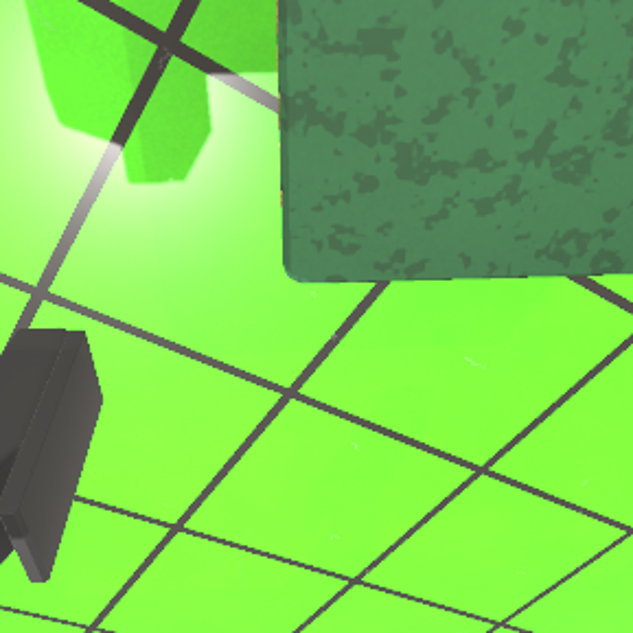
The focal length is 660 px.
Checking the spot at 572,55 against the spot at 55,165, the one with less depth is the spot at 572,55.
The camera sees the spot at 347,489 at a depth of 18 centimetres.
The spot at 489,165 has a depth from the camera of 8 centimetres.
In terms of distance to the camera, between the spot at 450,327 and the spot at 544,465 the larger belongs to the spot at 544,465.
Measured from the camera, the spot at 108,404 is 15 centimetres away.
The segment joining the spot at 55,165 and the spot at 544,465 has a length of 14 centimetres.
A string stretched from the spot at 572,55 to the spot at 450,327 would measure 8 centimetres.
